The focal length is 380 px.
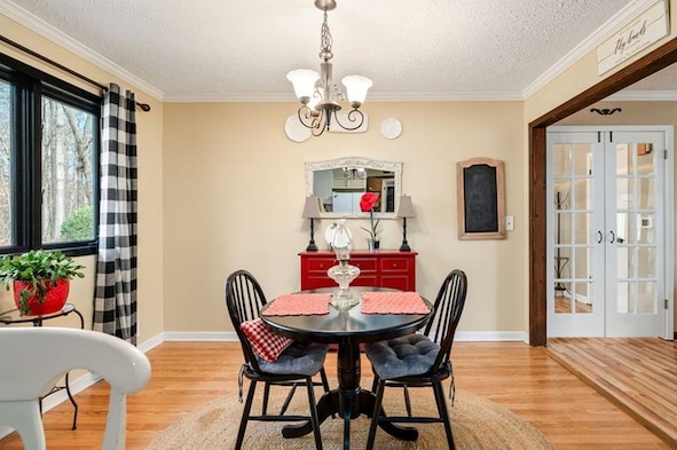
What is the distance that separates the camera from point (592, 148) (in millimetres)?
3614

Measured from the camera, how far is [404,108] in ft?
12.1

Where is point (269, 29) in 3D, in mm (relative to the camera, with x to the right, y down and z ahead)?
(-439, -1257, 2426)

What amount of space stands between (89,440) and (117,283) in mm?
1170

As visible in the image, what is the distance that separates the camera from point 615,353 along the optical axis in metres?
3.21

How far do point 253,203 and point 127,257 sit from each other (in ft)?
3.96

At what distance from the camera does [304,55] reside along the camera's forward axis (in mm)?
2791

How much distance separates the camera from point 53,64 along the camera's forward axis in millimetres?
2520

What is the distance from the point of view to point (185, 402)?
2.49m

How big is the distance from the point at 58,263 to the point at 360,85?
6.41 feet

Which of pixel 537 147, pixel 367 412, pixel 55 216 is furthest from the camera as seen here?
pixel 537 147

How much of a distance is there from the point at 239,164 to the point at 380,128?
1.44 m

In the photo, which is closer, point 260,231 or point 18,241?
point 18,241

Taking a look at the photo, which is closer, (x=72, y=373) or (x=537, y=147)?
(x=72, y=373)

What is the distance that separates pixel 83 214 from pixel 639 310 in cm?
504

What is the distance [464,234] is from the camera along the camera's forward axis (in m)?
3.66

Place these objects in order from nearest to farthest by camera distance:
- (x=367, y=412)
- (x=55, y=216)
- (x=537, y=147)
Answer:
(x=367, y=412), (x=55, y=216), (x=537, y=147)

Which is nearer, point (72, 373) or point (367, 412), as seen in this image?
point (367, 412)

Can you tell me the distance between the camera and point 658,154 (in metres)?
3.58

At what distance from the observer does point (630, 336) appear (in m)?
3.60

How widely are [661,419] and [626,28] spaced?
2.29 metres

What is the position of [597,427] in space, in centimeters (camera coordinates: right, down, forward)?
(148, 116, 210)

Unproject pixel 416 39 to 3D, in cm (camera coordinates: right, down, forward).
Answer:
(53, -126, 253)
